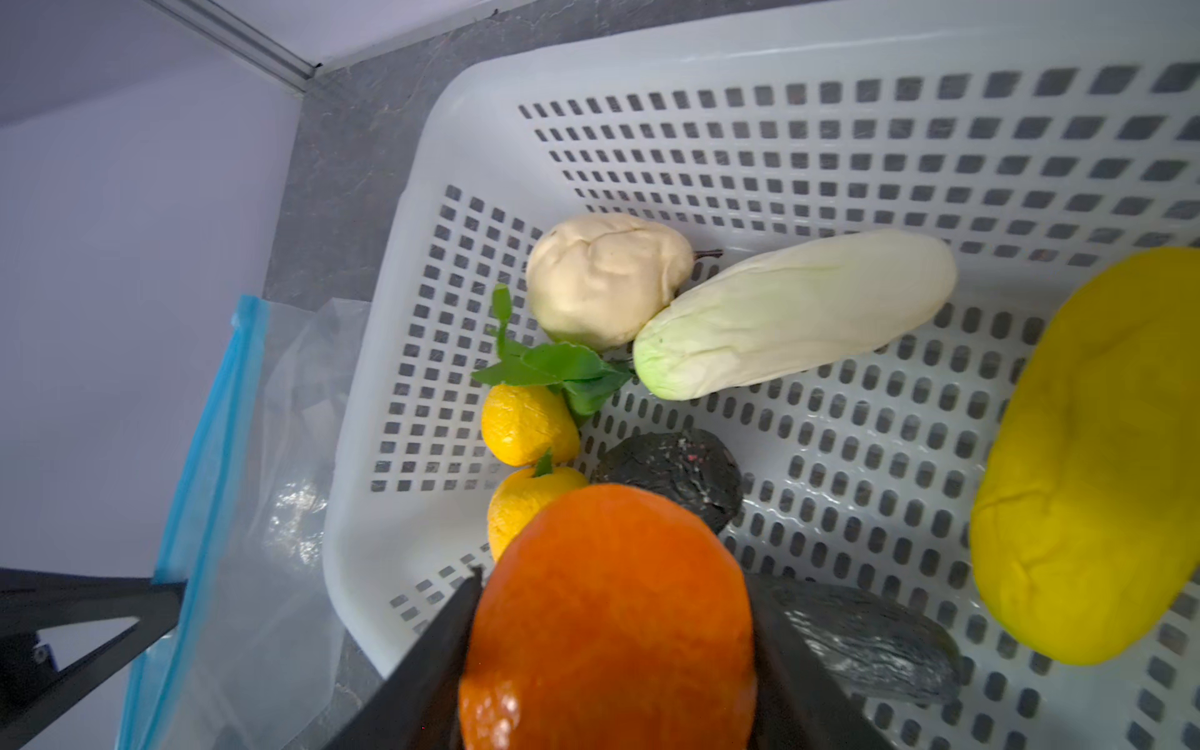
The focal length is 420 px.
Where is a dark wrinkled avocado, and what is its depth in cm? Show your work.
Pixel: (681, 464)
Opposite edges: (618, 444), (740, 494)
Size in pixels = √((740 - 618)² + (494 - 444)²) = 132 px
Physical size ≈ 5.7 cm
Depth = focal length · physical size / size in pixels = 420 · 5.7 / 132 = 18.1 cm
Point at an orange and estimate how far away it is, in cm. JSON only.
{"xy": [610, 657], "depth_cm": 6.7}
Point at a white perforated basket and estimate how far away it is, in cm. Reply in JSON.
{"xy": [997, 126], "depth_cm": 12.2}
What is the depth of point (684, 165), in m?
0.188
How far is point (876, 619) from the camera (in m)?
0.152
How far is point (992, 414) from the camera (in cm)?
17.2
